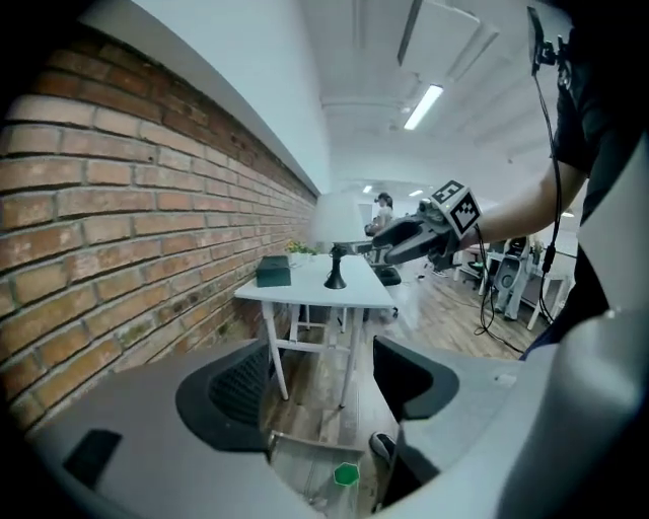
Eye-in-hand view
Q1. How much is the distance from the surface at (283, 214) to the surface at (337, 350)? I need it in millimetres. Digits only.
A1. 976

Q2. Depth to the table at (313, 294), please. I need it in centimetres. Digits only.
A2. 57.1

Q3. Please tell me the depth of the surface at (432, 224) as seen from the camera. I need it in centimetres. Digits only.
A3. 23.4

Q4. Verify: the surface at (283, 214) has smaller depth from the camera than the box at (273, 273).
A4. nope

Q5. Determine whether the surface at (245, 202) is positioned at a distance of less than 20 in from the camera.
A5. nope

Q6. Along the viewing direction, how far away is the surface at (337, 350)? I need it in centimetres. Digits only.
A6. 59.9

